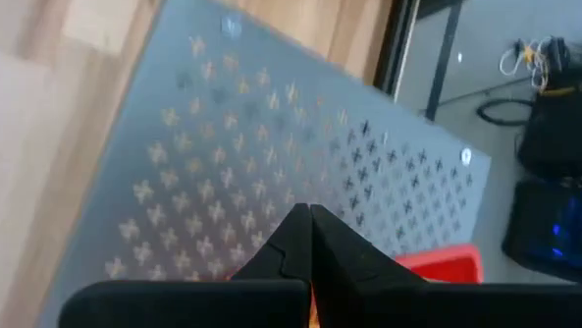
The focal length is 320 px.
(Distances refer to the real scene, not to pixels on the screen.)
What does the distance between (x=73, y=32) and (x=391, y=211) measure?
263 millimetres

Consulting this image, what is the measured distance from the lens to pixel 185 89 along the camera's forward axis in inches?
5.09

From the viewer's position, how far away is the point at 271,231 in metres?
0.149

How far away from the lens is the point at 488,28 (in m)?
1.576

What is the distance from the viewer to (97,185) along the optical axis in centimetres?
11.6

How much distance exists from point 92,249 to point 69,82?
0.594 ft

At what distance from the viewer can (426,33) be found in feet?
1.272

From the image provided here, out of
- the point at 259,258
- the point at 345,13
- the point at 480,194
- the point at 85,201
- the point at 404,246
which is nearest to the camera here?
the point at 259,258

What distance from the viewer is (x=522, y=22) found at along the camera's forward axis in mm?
1704

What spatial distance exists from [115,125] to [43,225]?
0.578 feet

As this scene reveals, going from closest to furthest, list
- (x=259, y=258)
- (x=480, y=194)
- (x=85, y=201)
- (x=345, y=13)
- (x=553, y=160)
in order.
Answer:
(x=259, y=258) → (x=85, y=201) → (x=480, y=194) → (x=345, y=13) → (x=553, y=160)

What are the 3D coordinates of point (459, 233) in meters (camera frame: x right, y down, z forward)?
(0.109, 0.045, 0.209)

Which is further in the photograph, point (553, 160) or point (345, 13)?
point (553, 160)

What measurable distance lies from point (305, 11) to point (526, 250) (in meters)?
2.123

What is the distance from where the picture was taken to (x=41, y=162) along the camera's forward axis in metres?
0.231

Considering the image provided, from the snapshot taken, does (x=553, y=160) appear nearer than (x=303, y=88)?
No

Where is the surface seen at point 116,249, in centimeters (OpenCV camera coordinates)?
(-6.7, 3.3, 12.0)

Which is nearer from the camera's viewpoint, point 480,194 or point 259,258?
point 259,258

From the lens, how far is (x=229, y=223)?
14.0 cm

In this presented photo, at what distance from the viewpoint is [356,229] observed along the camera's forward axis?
0.172 meters

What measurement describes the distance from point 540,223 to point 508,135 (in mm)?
538

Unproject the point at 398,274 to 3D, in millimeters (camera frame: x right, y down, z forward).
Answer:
(21, 21, 62)

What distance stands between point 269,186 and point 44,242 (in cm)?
20.2
